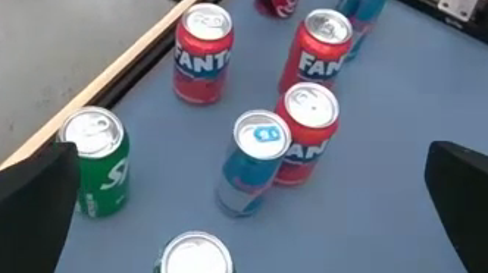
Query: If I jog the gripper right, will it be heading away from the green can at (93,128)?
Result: Yes.
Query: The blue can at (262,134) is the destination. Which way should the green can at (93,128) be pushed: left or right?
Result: Right.
